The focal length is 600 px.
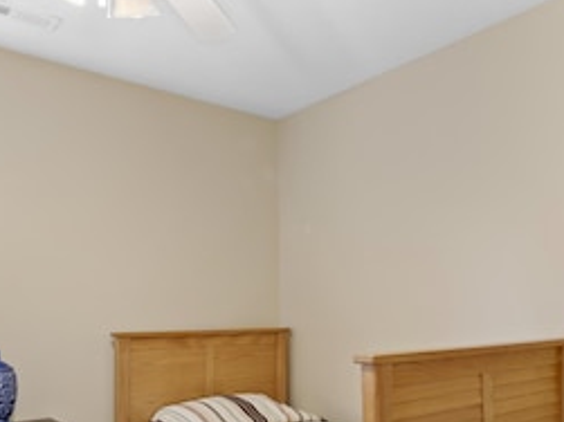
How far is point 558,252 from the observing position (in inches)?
91.1

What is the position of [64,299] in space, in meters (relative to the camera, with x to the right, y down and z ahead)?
(-1.10, 0.48, 3.25)

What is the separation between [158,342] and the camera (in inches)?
135

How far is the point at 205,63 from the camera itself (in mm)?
3321

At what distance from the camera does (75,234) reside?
3.34m

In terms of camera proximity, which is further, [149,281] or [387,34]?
[149,281]

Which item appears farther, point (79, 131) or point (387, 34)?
point (79, 131)

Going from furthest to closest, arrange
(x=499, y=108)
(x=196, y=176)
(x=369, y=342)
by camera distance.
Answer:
1. (x=196, y=176)
2. (x=369, y=342)
3. (x=499, y=108)

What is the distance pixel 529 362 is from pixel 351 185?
1.66 meters

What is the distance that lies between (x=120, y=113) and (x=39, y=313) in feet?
3.80

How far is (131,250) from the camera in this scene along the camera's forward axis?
11.5 feet

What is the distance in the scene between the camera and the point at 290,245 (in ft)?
12.9

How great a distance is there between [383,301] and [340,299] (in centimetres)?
37

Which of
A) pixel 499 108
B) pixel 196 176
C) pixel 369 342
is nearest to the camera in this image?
pixel 499 108

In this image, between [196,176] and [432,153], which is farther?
[196,176]

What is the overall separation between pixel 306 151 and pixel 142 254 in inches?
46.0

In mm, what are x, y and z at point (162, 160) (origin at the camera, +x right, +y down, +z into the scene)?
(-650, -255, 3671)

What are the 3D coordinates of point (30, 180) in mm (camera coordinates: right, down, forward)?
(-1218, -115, 3263)

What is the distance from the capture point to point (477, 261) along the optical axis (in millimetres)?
2643

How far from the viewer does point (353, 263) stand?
11.1 feet

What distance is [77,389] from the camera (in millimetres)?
3210

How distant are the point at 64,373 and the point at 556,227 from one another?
2.51m

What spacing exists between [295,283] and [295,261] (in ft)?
0.47
